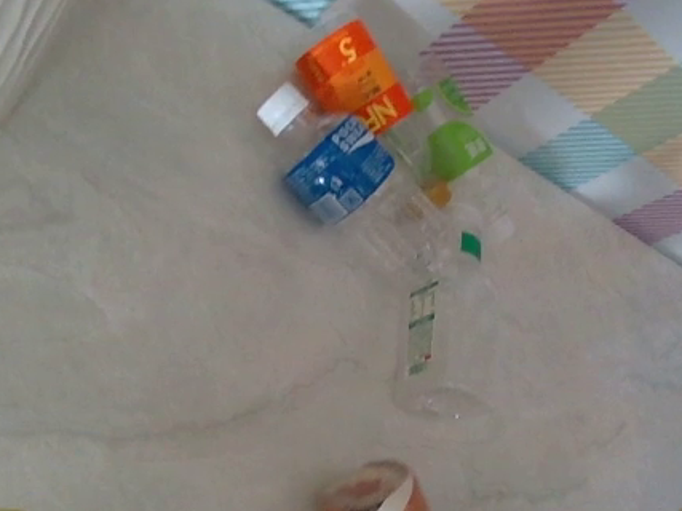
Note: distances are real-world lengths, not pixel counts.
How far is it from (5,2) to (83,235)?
15.1cm

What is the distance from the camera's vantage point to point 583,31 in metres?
0.520

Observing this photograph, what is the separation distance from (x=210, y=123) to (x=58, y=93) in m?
0.096

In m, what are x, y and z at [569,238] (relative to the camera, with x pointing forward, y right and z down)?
(0.661, 0.241, -0.017)

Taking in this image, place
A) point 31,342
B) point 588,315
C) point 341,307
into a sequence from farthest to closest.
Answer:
point 588,315, point 341,307, point 31,342

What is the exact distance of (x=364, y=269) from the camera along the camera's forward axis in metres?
0.466

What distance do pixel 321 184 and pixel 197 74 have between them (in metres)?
0.116

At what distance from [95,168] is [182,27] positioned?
135 millimetres

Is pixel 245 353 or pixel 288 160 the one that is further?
pixel 288 160

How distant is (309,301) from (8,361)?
7.37 inches

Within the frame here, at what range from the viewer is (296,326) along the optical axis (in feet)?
1.346

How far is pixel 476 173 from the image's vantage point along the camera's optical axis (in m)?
0.500

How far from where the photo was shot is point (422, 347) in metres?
0.425

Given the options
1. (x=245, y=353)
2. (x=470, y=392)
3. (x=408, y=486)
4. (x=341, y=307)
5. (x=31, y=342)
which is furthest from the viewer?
(x=341, y=307)

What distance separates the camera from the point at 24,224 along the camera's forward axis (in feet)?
1.080

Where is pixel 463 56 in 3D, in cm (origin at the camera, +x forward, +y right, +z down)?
(55.0, 10.6, -16.9)

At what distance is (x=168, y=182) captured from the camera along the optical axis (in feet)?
1.281

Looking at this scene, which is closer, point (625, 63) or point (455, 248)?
point (455, 248)

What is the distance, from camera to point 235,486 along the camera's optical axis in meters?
0.345

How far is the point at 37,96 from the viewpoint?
35.9 centimetres

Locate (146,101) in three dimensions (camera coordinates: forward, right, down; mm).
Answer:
(402, -122, -96)

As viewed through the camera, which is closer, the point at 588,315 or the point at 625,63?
the point at 625,63

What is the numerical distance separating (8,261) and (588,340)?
51.9cm
